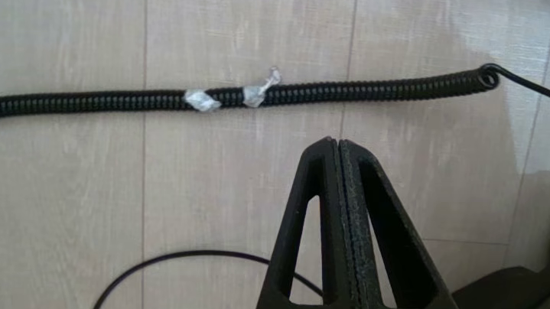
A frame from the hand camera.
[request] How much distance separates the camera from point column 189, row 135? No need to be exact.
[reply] Around 52 cm.
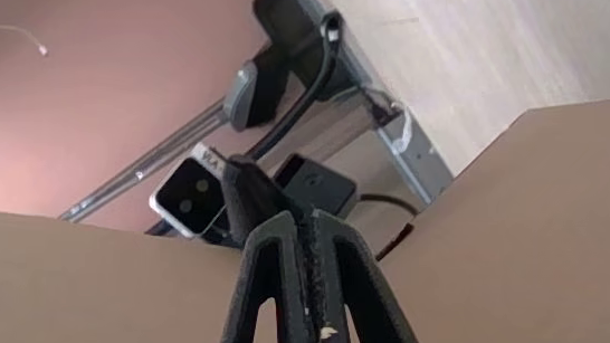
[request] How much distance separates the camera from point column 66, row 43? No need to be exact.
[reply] Around 143 cm.
